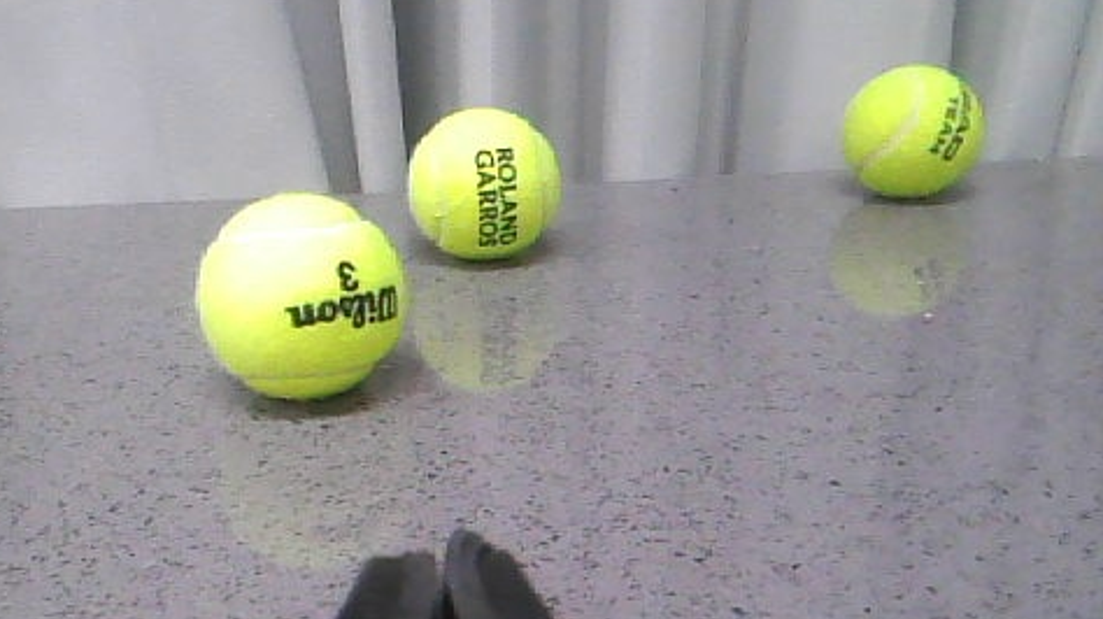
[request] What's the depth of the Wilson tennis ball at (299, 275) in this frame? Report lengths in cm.
[reply] 34.6 cm
[request] How wide does the Wilson tennis ball at (299, 275) measure? Report lengths in cm.
[reply] 6.6 cm
